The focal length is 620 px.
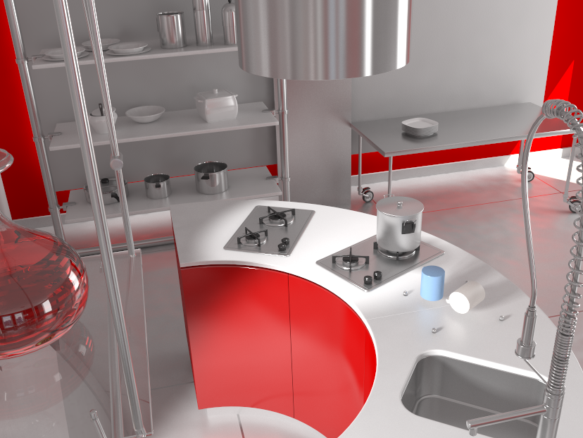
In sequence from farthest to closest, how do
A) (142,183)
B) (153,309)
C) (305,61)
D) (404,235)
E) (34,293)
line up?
1. (142,183)
2. (153,309)
3. (404,235)
4. (305,61)
5. (34,293)

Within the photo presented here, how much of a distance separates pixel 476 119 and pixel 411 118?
1.78ft

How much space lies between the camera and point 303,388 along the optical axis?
2.73 meters

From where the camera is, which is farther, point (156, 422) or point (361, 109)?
point (361, 109)

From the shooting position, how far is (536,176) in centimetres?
552

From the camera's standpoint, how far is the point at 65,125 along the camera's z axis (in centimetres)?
427

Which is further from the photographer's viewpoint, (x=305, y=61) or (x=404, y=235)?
(x=404, y=235)

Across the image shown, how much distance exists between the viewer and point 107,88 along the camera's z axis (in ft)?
3.15

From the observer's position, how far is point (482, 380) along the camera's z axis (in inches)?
78.3

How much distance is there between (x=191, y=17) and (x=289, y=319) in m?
2.56

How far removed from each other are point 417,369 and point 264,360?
93 centimetres

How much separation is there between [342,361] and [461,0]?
3.34 meters

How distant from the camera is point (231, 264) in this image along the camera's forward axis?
8.54 ft

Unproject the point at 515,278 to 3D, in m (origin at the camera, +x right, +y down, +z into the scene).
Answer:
(1.43, 0.38, 4.04)

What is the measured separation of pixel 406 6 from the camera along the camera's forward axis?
7.01 ft

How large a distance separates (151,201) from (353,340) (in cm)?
239

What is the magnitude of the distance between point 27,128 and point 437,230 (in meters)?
3.15

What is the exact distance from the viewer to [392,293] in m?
2.31

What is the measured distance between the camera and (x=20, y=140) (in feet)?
15.2

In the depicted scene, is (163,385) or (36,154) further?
(36,154)

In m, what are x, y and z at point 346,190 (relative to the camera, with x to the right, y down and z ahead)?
(0.44, -0.23, 5.08)

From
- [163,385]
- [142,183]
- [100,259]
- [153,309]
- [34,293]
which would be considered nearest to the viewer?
[34,293]

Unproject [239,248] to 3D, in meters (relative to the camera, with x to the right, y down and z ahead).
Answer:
(-0.22, 0.13, 2.66)
